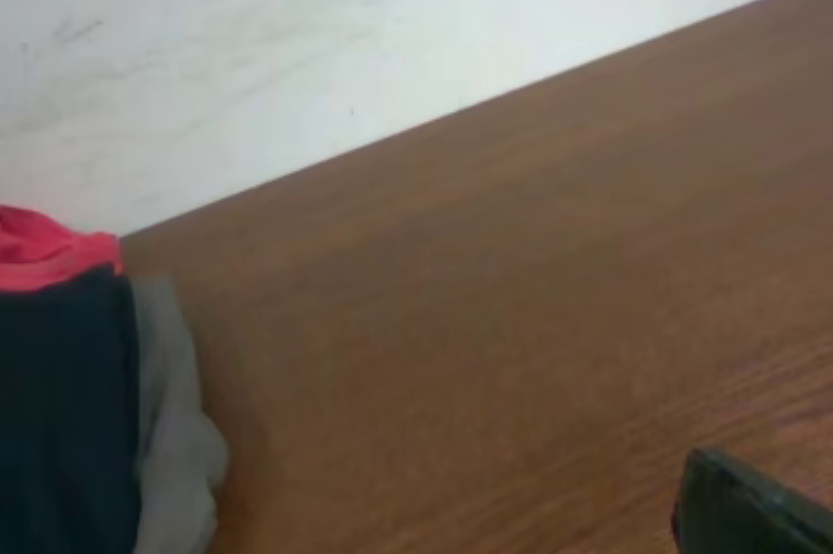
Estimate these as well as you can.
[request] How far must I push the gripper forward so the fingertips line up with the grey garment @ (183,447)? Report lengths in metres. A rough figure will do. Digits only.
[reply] 0.18
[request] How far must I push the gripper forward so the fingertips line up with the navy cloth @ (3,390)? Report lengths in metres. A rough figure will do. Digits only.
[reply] 0.23
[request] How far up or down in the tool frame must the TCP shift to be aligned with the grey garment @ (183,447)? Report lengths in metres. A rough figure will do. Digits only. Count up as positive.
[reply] -0.16
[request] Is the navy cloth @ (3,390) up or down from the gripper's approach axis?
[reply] down
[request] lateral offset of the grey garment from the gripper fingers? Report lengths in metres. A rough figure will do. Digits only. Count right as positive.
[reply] -0.07
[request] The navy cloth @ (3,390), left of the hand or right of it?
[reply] left
